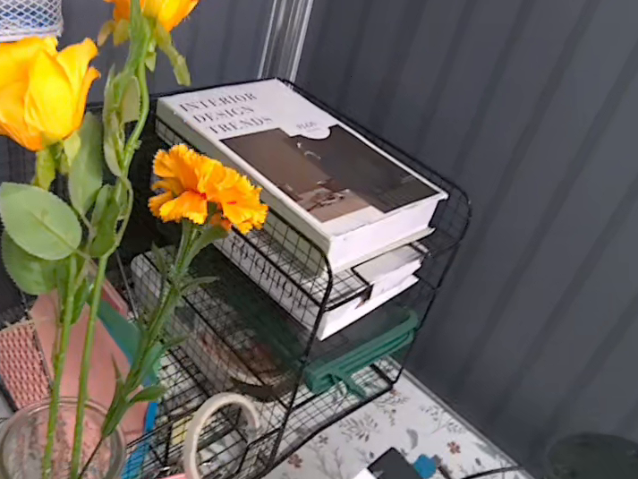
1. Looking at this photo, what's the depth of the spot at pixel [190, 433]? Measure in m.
0.528 m
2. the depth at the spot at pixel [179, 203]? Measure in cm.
34.8 cm
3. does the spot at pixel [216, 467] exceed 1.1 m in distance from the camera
no
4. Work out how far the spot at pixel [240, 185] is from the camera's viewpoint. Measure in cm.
34.8 cm
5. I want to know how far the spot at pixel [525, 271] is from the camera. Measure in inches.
26.3 in
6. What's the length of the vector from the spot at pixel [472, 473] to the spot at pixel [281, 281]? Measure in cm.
31.5 cm
